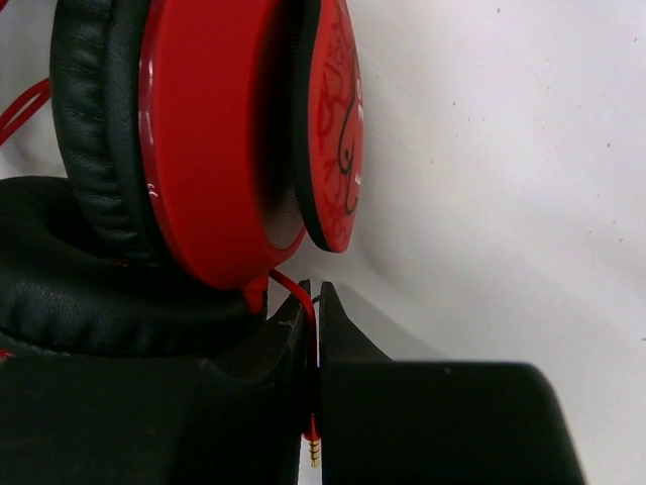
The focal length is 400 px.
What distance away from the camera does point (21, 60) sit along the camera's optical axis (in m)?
0.169

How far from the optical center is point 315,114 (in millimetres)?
94

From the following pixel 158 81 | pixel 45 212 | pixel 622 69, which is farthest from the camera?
pixel 622 69

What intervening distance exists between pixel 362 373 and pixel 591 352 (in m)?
0.170

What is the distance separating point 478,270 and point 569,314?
1.64 inches

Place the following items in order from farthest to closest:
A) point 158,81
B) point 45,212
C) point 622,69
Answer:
1. point 622,69
2. point 45,212
3. point 158,81

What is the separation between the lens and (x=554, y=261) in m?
0.161

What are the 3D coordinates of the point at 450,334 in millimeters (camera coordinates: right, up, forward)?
(49, -40, 164)

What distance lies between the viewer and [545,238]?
0.161m

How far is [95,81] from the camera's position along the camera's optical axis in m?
0.077

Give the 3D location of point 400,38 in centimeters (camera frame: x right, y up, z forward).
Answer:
(2.8, 8.2, 16.1)

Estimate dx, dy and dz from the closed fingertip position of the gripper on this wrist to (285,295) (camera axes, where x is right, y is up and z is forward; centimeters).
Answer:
(-1.4, -0.4, 1.7)

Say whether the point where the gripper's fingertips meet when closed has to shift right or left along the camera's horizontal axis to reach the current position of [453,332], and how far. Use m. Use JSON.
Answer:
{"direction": "right", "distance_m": 0.056}

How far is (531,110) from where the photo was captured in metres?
0.159

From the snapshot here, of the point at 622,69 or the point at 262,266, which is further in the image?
the point at 622,69

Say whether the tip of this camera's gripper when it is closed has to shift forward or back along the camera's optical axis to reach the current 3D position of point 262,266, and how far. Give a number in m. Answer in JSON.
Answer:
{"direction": "back", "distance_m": 0.043}

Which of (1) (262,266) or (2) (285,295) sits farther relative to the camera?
(2) (285,295)

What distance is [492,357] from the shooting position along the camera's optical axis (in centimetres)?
16.4

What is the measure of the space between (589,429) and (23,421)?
19.8cm

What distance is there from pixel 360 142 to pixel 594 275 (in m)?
0.113

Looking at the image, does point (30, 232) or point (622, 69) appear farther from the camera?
point (622, 69)

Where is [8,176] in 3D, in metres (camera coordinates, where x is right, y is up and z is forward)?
(-0.141, 0.028, 0.171)

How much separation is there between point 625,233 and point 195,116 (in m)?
0.169

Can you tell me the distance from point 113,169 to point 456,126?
12.9 centimetres

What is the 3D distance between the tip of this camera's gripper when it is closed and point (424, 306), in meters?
0.048

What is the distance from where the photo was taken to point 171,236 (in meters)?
0.088

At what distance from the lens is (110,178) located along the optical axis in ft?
0.274
